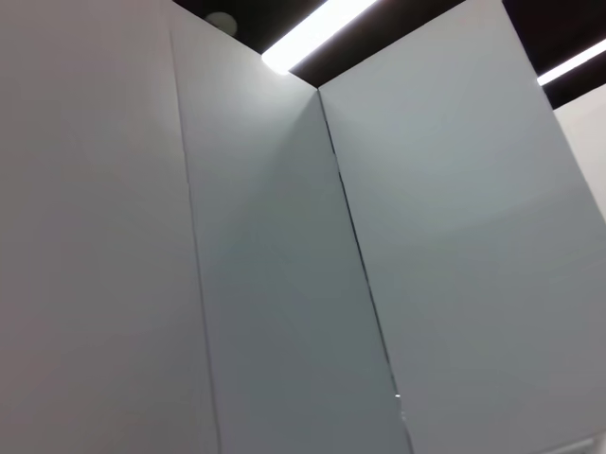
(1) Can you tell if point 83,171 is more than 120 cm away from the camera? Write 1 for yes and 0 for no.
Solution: 0
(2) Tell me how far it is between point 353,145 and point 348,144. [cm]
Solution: 1.2 cm
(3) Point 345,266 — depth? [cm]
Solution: Point 345,266 sits about 103.6 cm away.
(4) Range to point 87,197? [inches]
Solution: About 26.2 in.
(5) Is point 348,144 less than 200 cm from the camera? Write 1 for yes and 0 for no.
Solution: 1
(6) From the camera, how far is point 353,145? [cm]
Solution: It's about 117.8 cm away.
